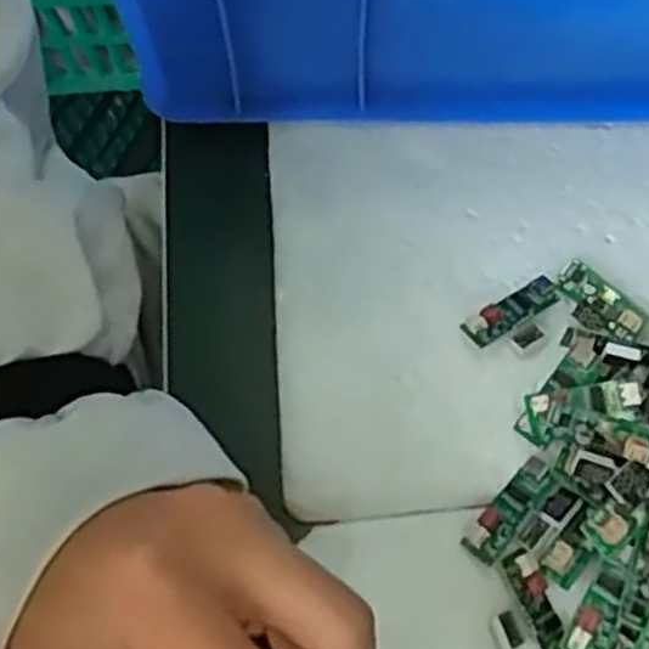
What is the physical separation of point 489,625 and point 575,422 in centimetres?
7.3

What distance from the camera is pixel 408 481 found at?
332mm

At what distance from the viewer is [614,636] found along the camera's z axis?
303 mm

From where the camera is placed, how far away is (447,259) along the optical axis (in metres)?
0.352

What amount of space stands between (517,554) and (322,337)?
0.103m

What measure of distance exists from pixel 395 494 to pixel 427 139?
144mm

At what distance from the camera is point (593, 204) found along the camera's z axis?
0.357 meters

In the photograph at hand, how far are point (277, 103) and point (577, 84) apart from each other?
5.09 inches

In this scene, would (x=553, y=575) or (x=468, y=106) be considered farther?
(x=468, y=106)

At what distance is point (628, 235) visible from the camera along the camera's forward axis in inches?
13.91

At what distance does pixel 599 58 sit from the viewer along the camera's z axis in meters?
0.349

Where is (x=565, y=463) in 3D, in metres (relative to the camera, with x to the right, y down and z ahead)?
(0.085, 0.047, 0.312)

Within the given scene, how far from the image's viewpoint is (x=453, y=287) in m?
0.348

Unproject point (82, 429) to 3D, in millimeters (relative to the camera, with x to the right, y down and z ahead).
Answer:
(-78, 32, 311)

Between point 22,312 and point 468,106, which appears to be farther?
point 468,106

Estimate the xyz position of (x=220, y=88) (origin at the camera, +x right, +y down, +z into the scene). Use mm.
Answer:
(-41, -95, 347)

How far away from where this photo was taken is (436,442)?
334mm

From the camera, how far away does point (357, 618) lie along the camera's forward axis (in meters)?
0.259

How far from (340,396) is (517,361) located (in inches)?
2.68

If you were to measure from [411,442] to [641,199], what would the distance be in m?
0.140
